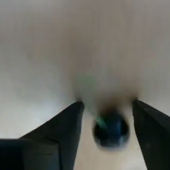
Give the end-effector-frame move to the dark round berry at (111,129), all three parts. Report lengths in centimetres. -> right 0, then down 2, then forward 0
